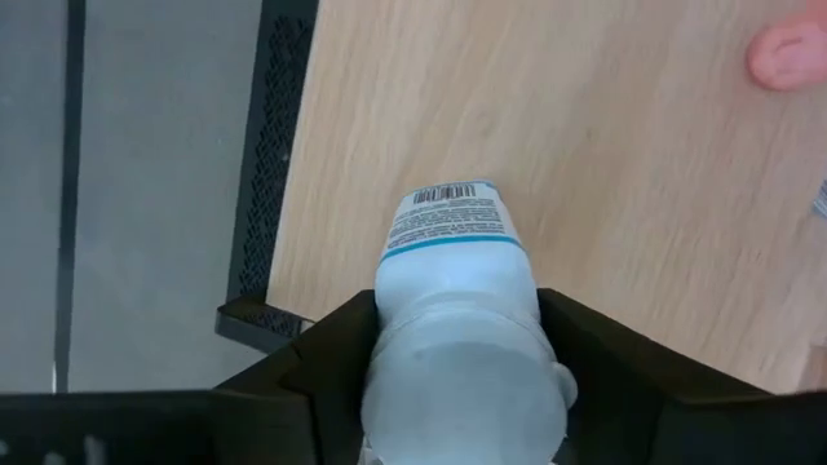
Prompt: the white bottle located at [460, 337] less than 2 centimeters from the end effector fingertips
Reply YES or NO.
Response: NO

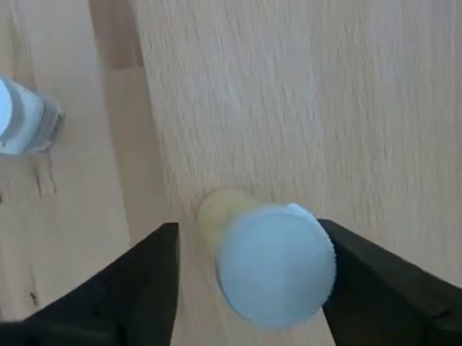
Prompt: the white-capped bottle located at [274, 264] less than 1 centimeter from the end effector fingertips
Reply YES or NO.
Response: NO

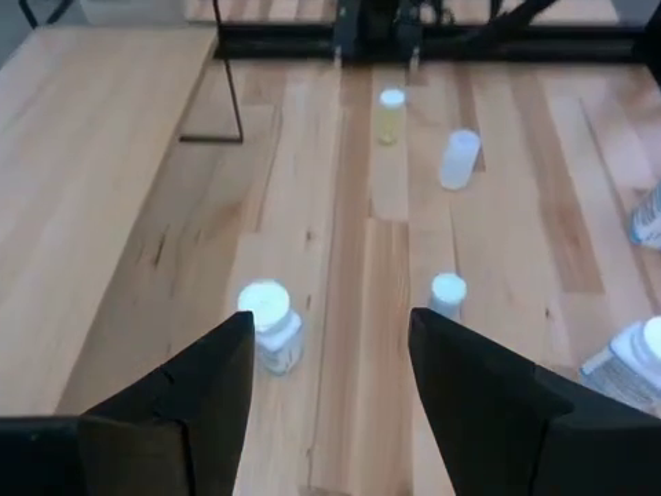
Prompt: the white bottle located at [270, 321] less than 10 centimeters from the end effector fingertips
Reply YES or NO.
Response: NO

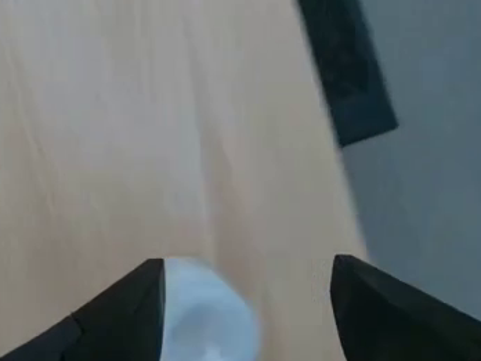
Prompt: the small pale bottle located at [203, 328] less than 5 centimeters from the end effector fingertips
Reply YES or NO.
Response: NO

